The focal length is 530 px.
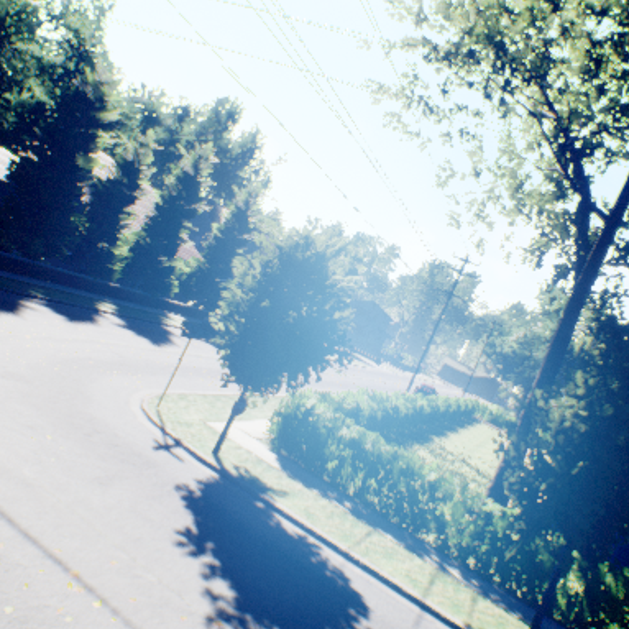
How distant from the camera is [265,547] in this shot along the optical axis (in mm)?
10386

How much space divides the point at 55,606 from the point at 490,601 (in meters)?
9.33

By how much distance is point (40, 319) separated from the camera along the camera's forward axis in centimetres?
1941

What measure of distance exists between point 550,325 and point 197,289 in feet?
179

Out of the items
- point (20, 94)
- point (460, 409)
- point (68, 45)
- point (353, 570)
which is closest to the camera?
point (353, 570)

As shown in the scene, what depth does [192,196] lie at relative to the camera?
110 ft

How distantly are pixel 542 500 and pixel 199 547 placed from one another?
665cm

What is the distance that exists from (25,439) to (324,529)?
6.30 metres

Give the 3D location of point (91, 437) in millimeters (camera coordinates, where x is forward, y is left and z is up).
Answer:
(11789, 4650, -2549)

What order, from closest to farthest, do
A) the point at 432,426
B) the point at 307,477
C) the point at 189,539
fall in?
the point at 189,539 → the point at 307,477 → the point at 432,426

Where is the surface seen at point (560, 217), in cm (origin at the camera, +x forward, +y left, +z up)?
(1729, -855, 337)

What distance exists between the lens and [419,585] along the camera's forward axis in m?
11.4

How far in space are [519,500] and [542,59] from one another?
13.6 meters

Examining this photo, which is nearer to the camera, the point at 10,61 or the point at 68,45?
the point at 10,61

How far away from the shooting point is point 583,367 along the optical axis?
10606mm

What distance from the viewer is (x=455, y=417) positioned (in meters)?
49.9

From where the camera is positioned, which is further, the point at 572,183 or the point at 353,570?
the point at 572,183

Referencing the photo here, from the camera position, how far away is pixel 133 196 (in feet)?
97.0

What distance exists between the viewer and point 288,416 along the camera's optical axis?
1580 centimetres

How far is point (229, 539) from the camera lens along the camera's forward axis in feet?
33.2

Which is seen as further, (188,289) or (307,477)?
(188,289)

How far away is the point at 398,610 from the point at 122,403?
8.61 m

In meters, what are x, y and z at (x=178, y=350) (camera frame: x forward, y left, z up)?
(24.66, 6.06, -1.55)
